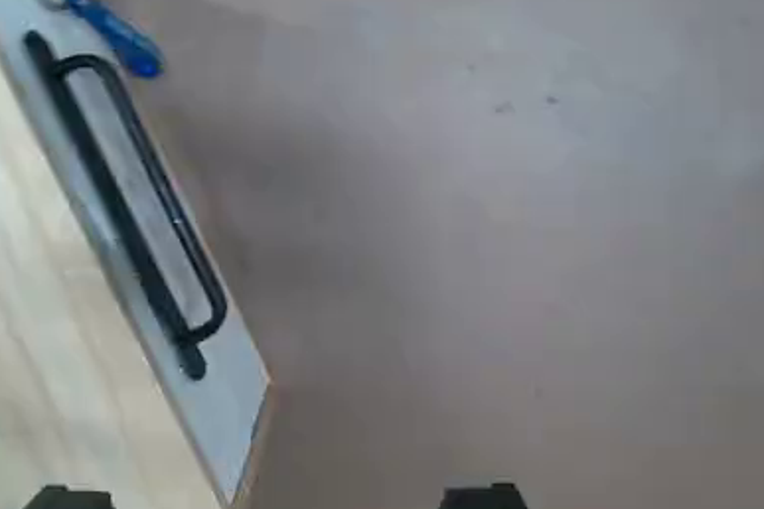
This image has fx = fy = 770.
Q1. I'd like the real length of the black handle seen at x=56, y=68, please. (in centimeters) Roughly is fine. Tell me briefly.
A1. Judging from the image, the black handle seen at x=56, y=68 is about 17 cm long.

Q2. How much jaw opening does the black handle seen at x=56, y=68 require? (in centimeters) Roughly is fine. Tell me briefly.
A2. The black handle seen at x=56, y=68 measures 4 cm across.

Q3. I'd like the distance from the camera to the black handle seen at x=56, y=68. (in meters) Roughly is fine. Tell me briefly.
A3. The black handle seen at x=56, y=68 appears at a camera distance of 0.39 m.

